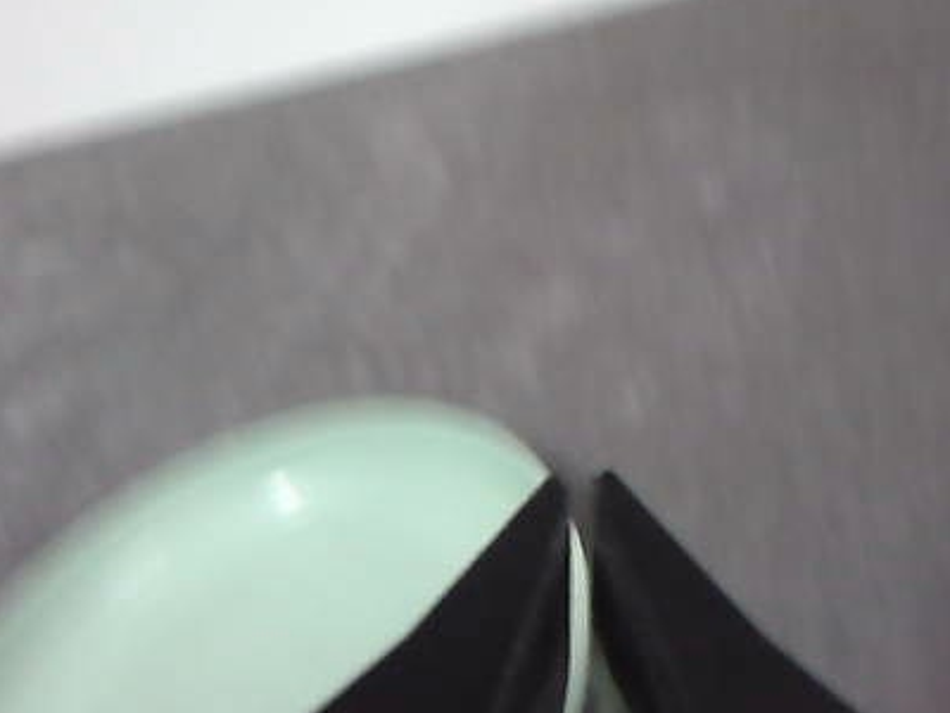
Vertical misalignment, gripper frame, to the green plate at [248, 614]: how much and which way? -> down 15.3 cm
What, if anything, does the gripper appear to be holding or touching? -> The gripper appears to be at the rim of a pale green, glossy dish, with one finger on each side of its edge.
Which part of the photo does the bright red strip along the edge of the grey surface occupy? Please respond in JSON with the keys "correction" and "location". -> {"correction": "The strip beyond the edge of the grey surface is white, not bright red.", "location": "upper left"}
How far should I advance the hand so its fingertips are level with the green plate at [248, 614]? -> about 16.6 cm
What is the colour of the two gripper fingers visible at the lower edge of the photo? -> The gripper fingers are black.
